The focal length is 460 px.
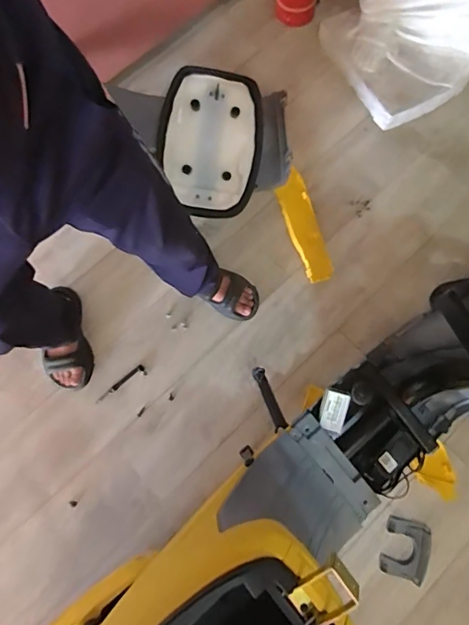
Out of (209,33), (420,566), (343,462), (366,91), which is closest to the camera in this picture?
(343,462)

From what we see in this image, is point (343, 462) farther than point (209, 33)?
No

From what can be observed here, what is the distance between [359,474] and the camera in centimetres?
95.5

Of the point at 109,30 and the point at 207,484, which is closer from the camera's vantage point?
the point at 207,484

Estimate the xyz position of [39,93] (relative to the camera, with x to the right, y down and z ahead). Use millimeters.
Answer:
(-189, -214, 449)

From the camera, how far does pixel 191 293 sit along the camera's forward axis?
115.3cm

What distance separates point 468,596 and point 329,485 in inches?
23.22

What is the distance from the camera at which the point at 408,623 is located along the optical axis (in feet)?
3.914

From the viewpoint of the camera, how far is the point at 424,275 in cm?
122.7

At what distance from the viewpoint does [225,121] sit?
1.163 m

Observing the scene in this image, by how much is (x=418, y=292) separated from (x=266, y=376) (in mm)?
474

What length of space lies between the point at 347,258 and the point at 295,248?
0.485ft

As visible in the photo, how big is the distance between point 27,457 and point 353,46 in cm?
147.9

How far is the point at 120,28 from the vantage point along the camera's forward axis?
1.529m

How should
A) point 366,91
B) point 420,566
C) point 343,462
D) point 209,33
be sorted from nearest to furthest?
1. point 343,462
2. point 420,566
3. point 366,91
4. point 209,33

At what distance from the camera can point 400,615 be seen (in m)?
1.208

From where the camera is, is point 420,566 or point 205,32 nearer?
point 420,566

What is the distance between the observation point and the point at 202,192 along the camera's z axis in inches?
46.84

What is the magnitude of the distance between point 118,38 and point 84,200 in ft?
4.053

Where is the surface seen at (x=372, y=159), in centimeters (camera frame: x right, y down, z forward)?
(41.6, -46.4, 131.0)

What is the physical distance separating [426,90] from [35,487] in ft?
5.002

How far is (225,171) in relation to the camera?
1187mm

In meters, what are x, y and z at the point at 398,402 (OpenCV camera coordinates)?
(0.349, 0.187, 0.966)
